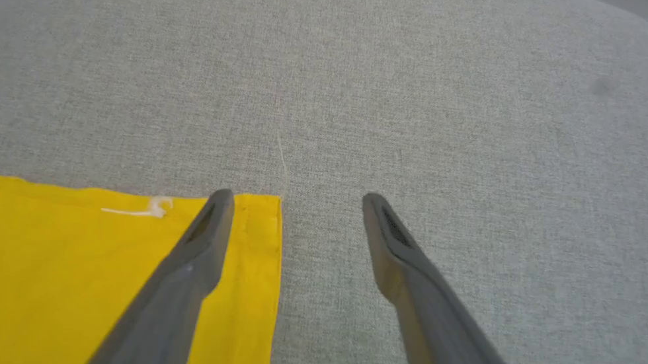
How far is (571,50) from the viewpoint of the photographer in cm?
23.1

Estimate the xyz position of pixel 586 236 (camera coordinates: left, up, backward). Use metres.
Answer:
(-0.132, -0.027, -0.179)

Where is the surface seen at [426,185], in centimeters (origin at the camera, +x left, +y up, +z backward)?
(-5.1, -0.2, -17.3)

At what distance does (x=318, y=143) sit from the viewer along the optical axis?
0.173 meters

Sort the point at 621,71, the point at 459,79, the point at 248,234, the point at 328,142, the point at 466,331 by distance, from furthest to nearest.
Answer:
the point at 621,71 > the point at 459,79 > the point at 328,142 > the point at 248,234 > the point at 466,331

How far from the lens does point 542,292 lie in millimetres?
165

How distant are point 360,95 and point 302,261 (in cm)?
9.9

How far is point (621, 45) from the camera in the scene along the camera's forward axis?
0.245 metres

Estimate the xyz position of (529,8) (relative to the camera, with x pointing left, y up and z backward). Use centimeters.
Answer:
(-14.8, 12.5, -24.4)

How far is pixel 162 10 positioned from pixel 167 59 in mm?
42

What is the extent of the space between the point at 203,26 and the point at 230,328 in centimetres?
17.3

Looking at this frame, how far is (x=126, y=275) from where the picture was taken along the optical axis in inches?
5.25

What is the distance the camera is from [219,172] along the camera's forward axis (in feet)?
0.520

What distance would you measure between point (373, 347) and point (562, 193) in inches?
5.09

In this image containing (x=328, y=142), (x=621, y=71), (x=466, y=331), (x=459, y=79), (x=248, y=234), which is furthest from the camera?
(x=621, y=71)

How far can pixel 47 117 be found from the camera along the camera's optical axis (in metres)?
0.154

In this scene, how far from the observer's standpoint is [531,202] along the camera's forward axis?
0.180 metres

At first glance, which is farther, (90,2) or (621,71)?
(621,71)

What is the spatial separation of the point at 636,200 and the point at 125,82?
0.952ft

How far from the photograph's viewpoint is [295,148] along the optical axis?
0.169 m

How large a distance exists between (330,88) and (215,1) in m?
0.100

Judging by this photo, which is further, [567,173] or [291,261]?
[567,173]
